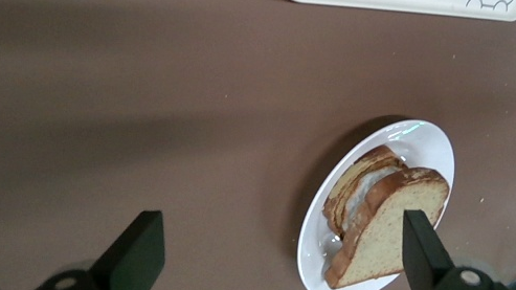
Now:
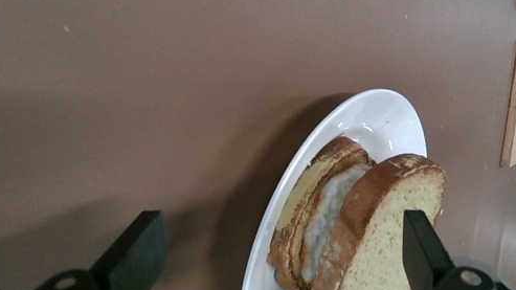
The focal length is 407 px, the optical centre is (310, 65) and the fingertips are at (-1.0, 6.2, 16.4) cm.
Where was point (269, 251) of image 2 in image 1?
[323, 209]
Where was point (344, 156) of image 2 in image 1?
[379, 160]
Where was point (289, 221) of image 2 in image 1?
[336, 194]
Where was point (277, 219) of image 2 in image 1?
[329, 193]
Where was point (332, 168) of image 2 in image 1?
[369, 167]
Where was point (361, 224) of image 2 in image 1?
[375, 207]
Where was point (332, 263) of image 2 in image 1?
[356, 225]
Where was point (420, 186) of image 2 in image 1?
[423, 190]
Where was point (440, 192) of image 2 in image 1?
[443, 194]
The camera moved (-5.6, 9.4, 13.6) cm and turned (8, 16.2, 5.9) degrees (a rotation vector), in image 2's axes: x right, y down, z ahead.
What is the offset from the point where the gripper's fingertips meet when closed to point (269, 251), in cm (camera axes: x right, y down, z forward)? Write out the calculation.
In image 1: (323, 209)
Lens distortion: small
With the camera's turn undone = (323, 209) rotated by (-8, -16.2, -5.9) degrees = (222, 286)
Parallax in x = 222 - 269 = -47 px
Pixels from centre = 222 - 310 = -88 px
Depth = (focal length * move right - pixels from centre * move ahead) / parallax = (407 * (-5.6) - (-88) * 13.6) / (-47) = (-2279.2 - (-1196.8)) / (-47) = -1082.4 / (-47) = 23.0 cm
Right of the camera = (x - centre x) * depth / focal length = (269 - 310) * 23.0 / 407 = -2.3 cm
Down from the camera = (y - centre y) * depth / focal length = (251 - 65) * 23.0 / 407 = 10.5 cm
Offset = (right, down, depth) - fingertips = (-2.3, 10.5, 23.0) - (-1.0, 6.2, 16.4) = (-1.3, 4.3, 6.6) cm
Would the fingertips close on that exact spot? no
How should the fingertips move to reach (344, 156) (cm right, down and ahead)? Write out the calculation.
In image 1: (379, 160)
Lens distortion: small
With the camera's turn undone = (379, 160) rotated by (-8, -16.2, -5.9) degrees = (276, 219)
Parallax in x = 276 - 344 = -68 px
Pixels from centre = 276 - 310 = -34 px
Depth = (focal length * move right - pixels from centre * move ahead) / parallax = (407 * (-5.6) - (-34) * 13.6) / (-68) = (-2279.2 - (-462.4)) / (-68) = -1816.8 / (-68) = 26.7 cm
Right of the camera = (x - centre x) * depth / focal length = (344 - 310) * 26.7 / 407 = 2.2 cm
Down from the camera = (y - centre y) * depth / focal length = (156 - 65) * 26.7 / 407 = 6.0 cm
Offset = (right, down, depth) - fingertips = (2.2, 6.0, 26.7) - (-1.0, 6.2, 16.4) = (3.2, -0.2, 10.3) cm
Would the fingertips close on that exact spot? no
